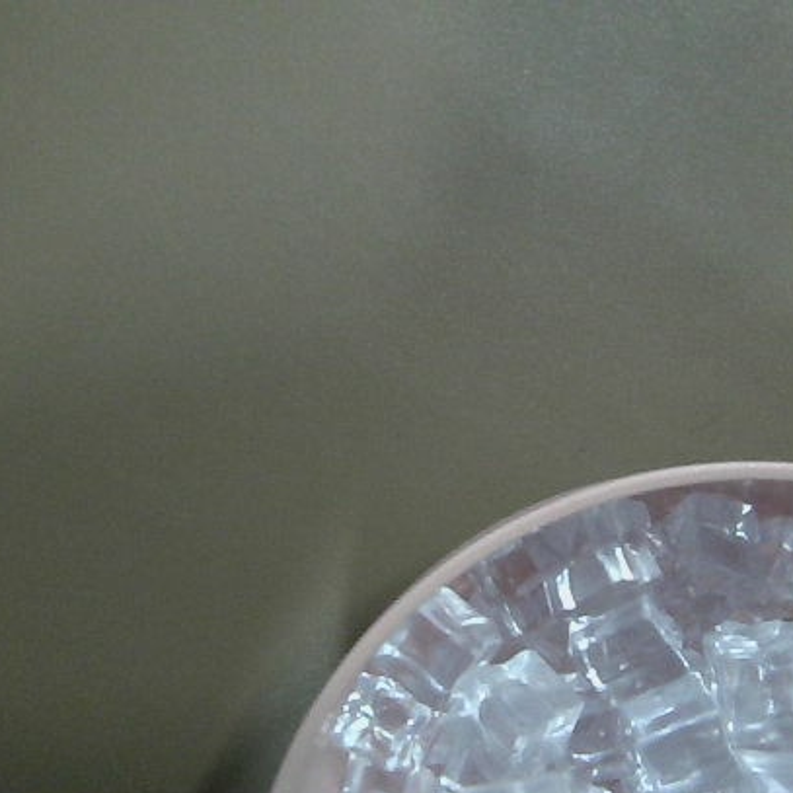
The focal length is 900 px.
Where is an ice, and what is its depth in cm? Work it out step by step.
Location: (764, 661)
Opposite edges: (758, 624), (763, 749)
Size in the image = √((763 − 758)² + (749 − 624)²) = 125 px
Actual size ≈ 3.1 cm
Depth = focal length × actual size ÷ size in the image = 900 × 3.1 ÷ 125 = 22.3 cm
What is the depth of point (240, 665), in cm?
27.1
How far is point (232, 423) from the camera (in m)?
0.260
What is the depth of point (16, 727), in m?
0.269
